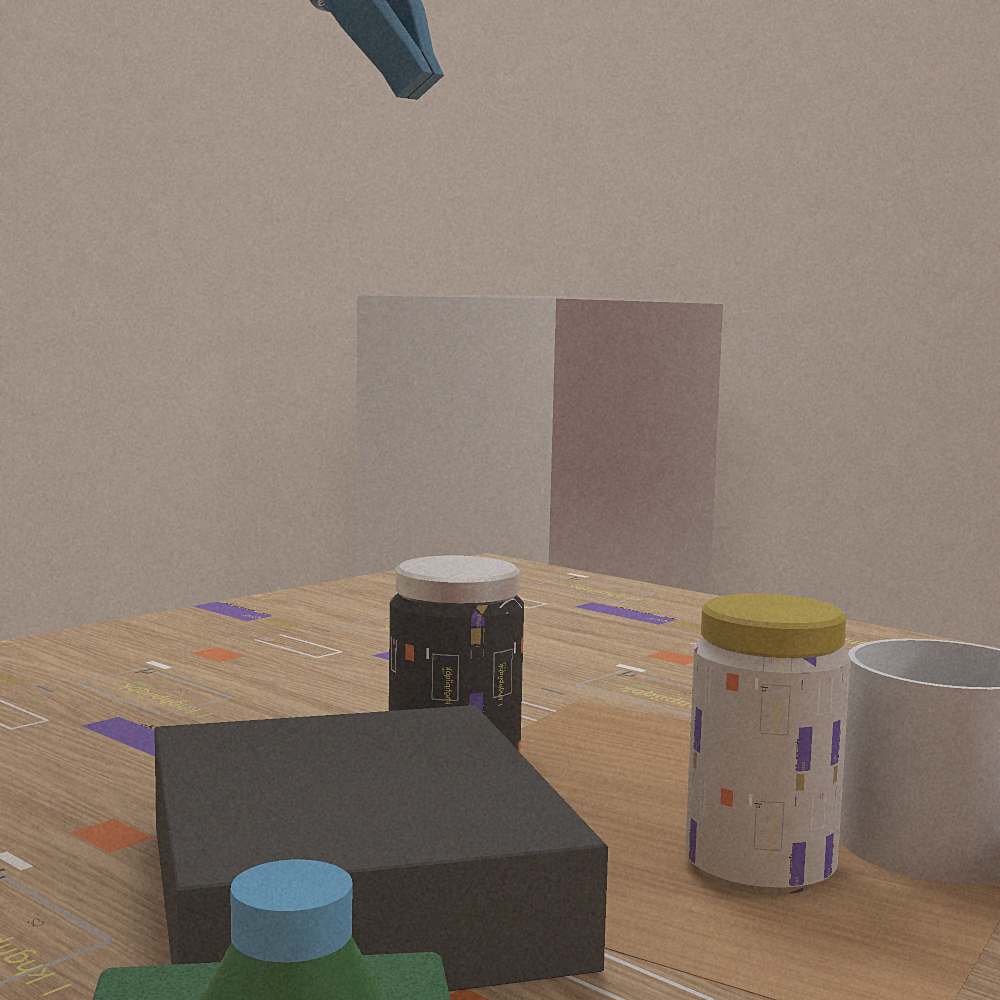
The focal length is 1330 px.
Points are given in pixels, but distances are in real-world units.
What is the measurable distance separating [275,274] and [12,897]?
8.387 feet

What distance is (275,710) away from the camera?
81.5cm

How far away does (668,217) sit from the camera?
3.042m

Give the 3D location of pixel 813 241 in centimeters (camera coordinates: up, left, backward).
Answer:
(59.8, -72.5, -307.3)

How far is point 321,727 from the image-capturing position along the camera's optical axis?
0.622m

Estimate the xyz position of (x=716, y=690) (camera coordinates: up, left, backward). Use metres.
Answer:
(-0.081, -0.092, -0.565)

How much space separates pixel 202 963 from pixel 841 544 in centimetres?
289.6

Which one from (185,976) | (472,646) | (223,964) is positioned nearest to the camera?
(223,964)

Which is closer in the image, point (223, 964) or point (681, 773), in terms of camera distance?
point (223, 964)

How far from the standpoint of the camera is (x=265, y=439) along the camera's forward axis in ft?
10.009

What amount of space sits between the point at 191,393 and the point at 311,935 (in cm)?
280.5

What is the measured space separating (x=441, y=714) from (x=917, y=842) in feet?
0.742

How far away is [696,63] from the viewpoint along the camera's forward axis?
299.7cm

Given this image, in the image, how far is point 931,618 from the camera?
10.577 ft

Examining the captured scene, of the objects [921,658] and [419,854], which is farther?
[921,658]

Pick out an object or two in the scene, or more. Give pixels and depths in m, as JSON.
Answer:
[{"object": "box", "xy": [401, 834], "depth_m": 0.498}]

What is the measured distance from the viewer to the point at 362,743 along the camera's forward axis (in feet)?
1.971

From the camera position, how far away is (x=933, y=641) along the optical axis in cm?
65.8
